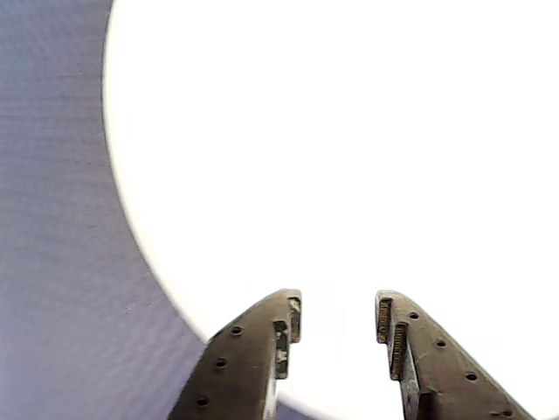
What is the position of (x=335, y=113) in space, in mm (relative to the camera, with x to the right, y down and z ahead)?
(9, -39, 197)

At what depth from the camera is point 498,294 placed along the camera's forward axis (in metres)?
0.18

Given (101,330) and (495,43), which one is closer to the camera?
(495,43)

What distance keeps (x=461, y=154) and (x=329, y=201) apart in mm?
60

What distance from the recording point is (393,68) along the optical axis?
0.18 meters

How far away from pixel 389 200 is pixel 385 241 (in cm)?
1.7

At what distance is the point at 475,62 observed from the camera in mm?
171

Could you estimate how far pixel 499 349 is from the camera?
18.7 cm

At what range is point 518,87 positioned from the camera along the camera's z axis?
16.7cm

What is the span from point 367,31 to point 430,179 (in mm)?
66

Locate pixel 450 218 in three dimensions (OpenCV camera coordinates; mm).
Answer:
(55, 4, 188)

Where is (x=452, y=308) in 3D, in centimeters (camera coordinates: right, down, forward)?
(5.8, 4.3, 19.3)

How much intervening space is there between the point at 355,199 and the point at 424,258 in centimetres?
3.9

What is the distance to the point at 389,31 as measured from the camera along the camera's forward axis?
0.597 feet

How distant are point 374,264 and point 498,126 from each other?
7.8 cm

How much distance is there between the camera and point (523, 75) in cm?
16.5

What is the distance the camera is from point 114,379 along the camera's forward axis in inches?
9.42

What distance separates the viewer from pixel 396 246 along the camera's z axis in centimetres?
19.8

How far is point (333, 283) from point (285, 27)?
0.12m

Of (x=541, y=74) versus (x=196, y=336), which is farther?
(x=196, y=336)
